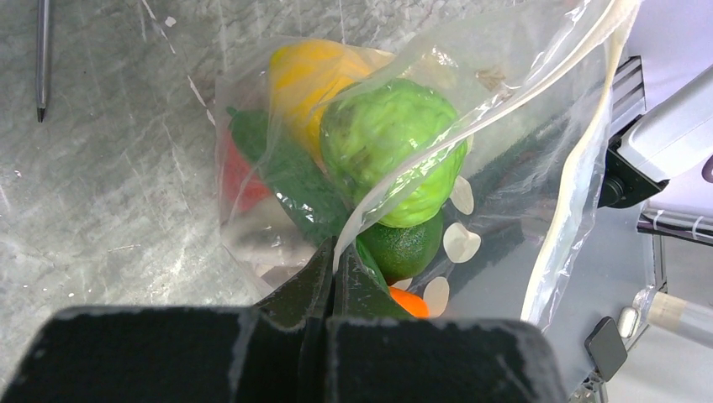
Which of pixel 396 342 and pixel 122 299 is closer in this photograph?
pixel 396 342

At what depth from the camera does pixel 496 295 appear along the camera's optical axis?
491 millimetres

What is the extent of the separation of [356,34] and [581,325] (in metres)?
0.618

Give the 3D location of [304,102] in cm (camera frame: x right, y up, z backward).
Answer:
(-2.8, 5.7, -20.2)

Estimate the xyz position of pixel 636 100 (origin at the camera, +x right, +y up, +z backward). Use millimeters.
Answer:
(460, 170, -587)

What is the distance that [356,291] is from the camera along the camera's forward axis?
8.9cm

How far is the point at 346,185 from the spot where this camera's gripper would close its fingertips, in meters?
0.030

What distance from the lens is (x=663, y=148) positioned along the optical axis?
0.316 m

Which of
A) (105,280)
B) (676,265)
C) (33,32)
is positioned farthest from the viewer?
(676,265)

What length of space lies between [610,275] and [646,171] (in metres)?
0.403

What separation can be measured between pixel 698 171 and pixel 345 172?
2.264 feet

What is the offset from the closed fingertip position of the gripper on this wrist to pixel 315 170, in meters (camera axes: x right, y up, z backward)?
(-0.014, 0.035, -0.035)

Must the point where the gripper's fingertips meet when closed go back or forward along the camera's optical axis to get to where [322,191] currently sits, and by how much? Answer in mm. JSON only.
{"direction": "forward", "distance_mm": 31}

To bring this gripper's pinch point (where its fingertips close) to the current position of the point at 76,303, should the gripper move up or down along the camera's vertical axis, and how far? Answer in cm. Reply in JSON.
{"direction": "down", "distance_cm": 5.5}

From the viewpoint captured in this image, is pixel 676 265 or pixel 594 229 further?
pixel 676 265

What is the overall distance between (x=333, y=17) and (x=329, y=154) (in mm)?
203

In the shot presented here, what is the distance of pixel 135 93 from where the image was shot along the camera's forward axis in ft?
0.837

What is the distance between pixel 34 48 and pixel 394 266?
0.259 meters

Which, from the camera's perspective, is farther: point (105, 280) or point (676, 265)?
point (676, 265)

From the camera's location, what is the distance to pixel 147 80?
0.844 ft

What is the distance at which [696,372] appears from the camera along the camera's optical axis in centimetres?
68.6

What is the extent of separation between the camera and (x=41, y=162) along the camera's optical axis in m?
0.236

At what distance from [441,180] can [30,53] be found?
0.864 feet

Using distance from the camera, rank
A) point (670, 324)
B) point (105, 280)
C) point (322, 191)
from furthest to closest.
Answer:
point (670, 324) → point (105, 280) → point (322, 191)

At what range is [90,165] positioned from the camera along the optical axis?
0.820 feet

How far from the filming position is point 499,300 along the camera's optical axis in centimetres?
49.6

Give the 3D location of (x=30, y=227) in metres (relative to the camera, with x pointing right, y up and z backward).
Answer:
(-0.217, -0.016, -0.239)
